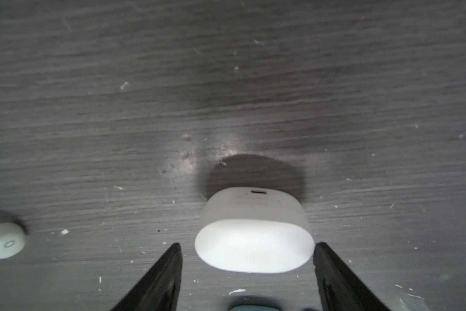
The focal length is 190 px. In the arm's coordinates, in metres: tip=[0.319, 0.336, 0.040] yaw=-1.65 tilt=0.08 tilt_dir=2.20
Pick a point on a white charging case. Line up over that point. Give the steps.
White charging case: pixel (253, 234)
Spot straight below the gripper: (250, 212)
Offset right in the image ≈ 0.002 m
Offset up in the image ≈ 0.014 m, after correcting for the viewing angle (in raw pixels, the point is below the landing spot)
Image right, in the arm's axes = (cos(yaw), sin(yaw)) = (cos(-1.65), sin(-1.65)) = (-0.079, -0.997)
Image up, in the arm's axes = (-sin(yaw), cos(yaw)) = (0.997, -0.079)
Move = offset right × image right + offset up × image up = 0.002 × (-0.079, -0.997) + 0.014 × (0.997, -0.079) = (0.014, -0.003) m
Goal = tip + move = (0.319, 0.336) + (0.014, -0.003) = (0.333, 0.333) m
Length of the move = √(0.014² + (-0.003)²) = 0.014 m
Lined up before the move (within 0.02 m)? 0.014 < 0.02, so yes
